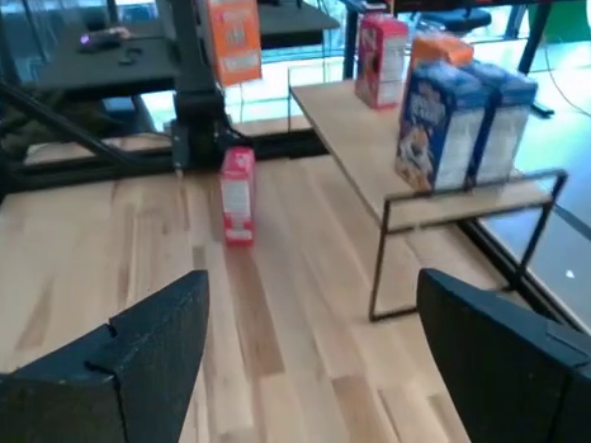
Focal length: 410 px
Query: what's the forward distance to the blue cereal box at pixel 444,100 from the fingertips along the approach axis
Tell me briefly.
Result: Roughly 12.0 inches.
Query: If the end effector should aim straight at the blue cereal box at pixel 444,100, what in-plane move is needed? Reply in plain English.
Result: 5.7 inches to the right and 0.8 inches up to line up with the blue cereal box at pixel 444,100.
